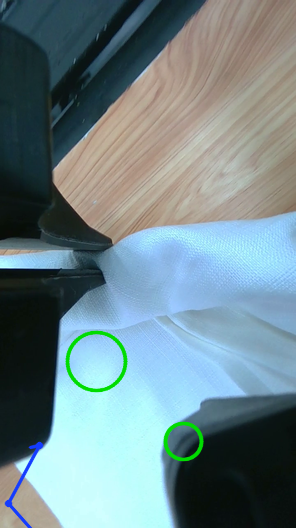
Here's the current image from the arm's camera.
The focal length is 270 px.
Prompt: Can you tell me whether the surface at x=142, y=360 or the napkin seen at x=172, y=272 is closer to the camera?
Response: the napkin seen at x=172, y=272

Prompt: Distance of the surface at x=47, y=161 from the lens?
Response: 1.3 inches

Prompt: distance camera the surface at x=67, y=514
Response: 7.0 inches

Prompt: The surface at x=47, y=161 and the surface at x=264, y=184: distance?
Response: 5.2 inches

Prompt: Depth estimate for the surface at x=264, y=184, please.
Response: 5.5 inches

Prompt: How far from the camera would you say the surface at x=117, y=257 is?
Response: 4.9 inches

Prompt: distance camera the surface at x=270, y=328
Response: 5.1 inches

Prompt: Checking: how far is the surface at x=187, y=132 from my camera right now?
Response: 6.0 inches

